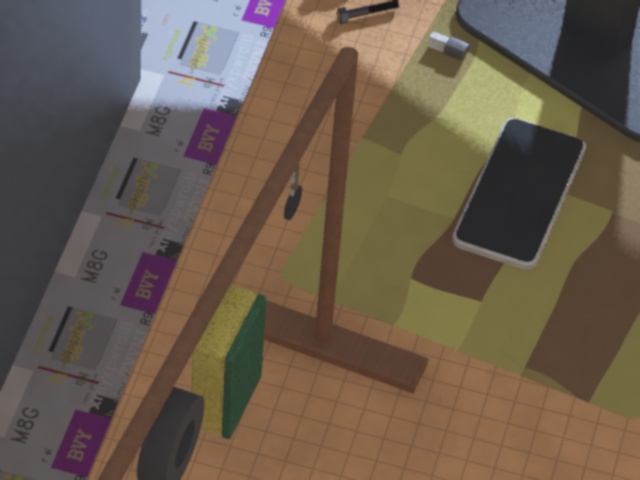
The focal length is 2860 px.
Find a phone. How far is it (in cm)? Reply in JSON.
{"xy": [519, 193], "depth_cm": 226.7}
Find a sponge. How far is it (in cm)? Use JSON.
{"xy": [230, 360], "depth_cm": 177.6}
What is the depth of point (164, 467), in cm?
173.6
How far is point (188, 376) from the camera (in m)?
2.146
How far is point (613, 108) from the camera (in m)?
2.328
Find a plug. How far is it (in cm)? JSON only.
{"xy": [448, 46], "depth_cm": 236.0}
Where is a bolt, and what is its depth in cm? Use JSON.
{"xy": [364, 10], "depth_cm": 238.4}
